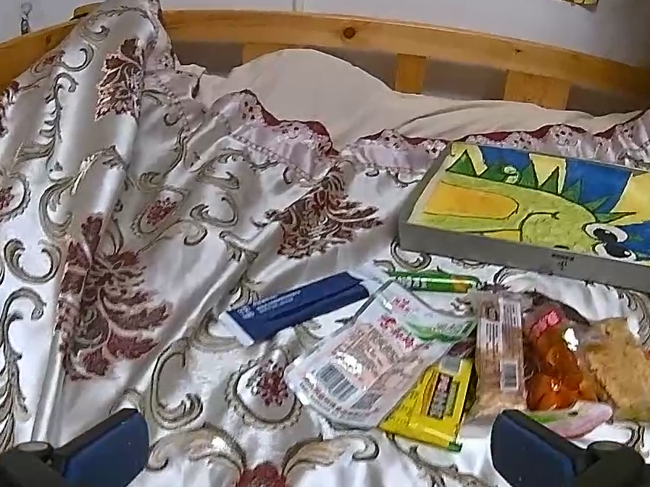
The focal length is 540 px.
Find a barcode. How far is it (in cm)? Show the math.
Position in the image: (333, 381)
Edges: (321, 369), (353, 401)
Size in the image = √((353 − 321)² + (401 − 369)²) = 45 px
Physical size ≈ 3.5 cm
Distance = focal length × physical size ÷ size in the image = 540 × 3.5 ÷ 45 = 42.0 cm
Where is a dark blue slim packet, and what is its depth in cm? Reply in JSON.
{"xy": [295, 306], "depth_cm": 46.5}
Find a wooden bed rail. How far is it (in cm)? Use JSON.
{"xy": [375, 35], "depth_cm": 81.1}
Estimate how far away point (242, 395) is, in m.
0.37
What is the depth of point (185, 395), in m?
0.37
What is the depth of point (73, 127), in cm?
53.6
